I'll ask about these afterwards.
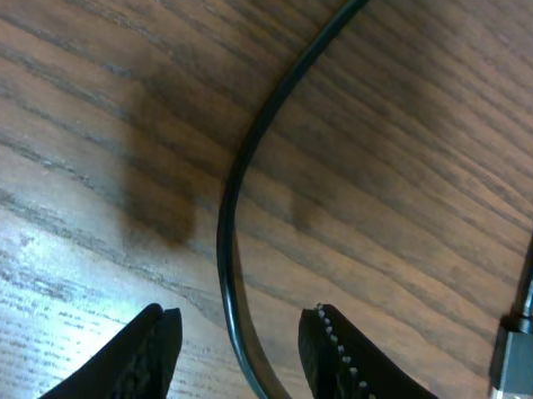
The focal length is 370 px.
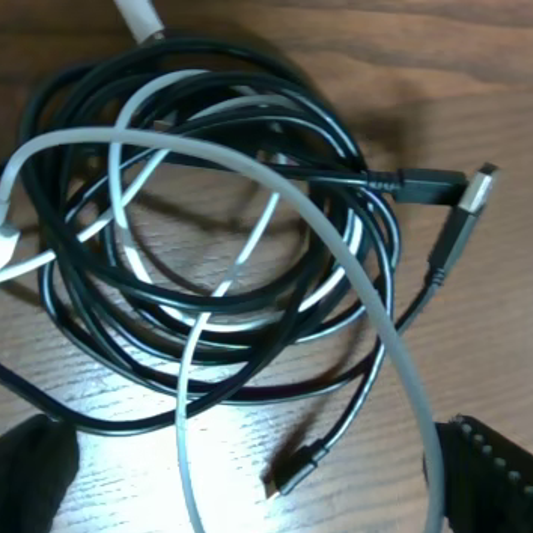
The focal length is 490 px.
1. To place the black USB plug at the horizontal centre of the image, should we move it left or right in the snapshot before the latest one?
left
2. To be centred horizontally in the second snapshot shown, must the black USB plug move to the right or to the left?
left
